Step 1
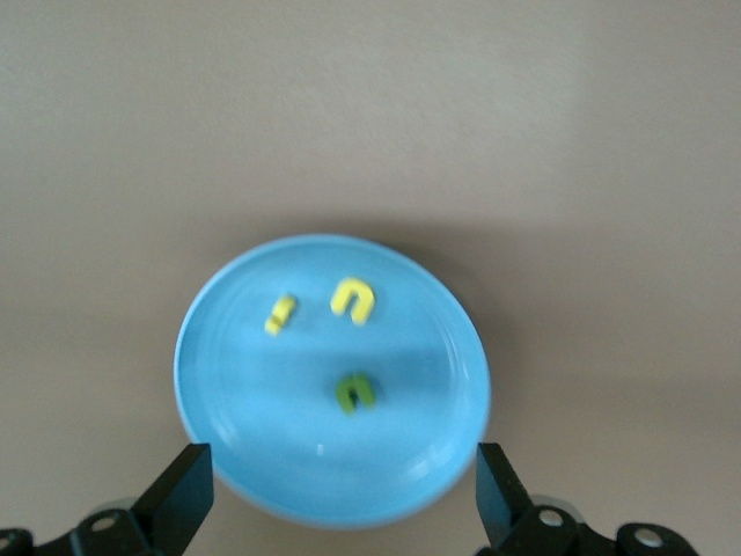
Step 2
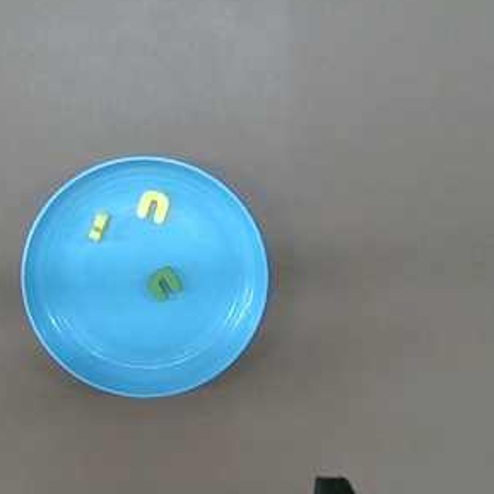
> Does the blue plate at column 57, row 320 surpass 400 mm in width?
no
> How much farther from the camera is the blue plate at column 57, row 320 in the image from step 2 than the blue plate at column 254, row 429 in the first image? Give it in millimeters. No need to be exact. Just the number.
239
